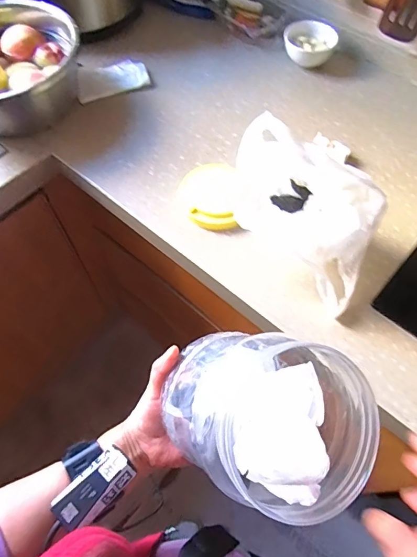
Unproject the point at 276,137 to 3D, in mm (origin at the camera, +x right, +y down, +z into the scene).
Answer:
(83, -171, 499)

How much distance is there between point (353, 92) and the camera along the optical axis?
0.780 meters

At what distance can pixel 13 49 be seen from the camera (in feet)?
2.485

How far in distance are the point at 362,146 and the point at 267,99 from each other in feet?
0.649

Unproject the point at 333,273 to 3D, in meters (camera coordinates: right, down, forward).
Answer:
(0.174, -0.007, 0.570)

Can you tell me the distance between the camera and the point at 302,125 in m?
0.747

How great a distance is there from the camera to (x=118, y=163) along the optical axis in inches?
28.06

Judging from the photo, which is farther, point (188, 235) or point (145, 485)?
point (145, 485)

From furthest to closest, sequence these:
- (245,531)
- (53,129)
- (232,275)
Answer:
(245,531), (53,129), (232,275)

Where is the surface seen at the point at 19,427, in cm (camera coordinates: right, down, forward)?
(-54.4, 42.8, 118.3)

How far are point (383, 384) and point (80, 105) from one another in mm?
693

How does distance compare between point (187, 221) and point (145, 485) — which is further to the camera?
point (145, 485)

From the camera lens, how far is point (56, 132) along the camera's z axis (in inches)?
29.29

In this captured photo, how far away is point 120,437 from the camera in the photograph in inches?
16.14

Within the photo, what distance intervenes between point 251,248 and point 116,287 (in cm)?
65.1

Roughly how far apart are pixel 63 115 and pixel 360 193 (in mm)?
543

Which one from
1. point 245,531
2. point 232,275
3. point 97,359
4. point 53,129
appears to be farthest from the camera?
point 97,359

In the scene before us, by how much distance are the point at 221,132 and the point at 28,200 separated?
37.7cm

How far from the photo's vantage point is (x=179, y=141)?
0.737 metres

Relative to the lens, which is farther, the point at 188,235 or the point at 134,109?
the point at 134,109

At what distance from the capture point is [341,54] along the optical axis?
83.3 cm

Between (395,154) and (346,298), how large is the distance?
0.312 metres

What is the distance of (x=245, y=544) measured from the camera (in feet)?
3.872
